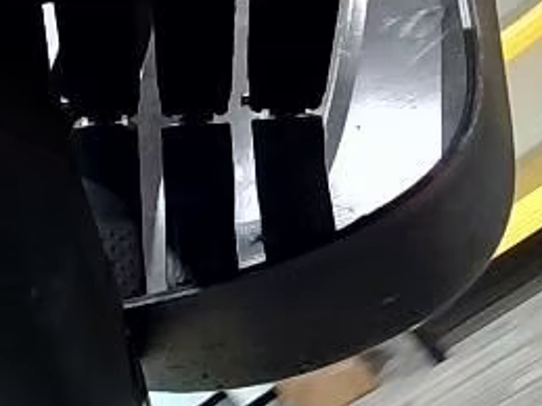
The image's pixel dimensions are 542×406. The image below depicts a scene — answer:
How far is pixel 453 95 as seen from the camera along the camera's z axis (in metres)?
0.141

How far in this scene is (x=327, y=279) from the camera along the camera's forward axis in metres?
0.106

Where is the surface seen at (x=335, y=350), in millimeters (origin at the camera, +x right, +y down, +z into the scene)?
(11, 26, 114)

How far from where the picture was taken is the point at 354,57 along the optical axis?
0.498 ft

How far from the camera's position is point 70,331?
67 mm

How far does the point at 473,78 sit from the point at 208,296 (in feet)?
0.213

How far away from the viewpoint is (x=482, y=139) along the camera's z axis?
0.119 meters

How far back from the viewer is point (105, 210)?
0.375ft

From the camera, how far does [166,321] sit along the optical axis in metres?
0.098

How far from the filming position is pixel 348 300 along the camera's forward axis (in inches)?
4.32

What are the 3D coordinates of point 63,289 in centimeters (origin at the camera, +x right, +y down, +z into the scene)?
(-2.2, 0.9, 6.5)

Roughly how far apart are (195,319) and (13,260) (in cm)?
4.4

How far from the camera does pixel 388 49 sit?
148 millimetres

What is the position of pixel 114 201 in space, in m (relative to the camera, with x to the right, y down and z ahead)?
(-0.029, 0.000, 0.115)
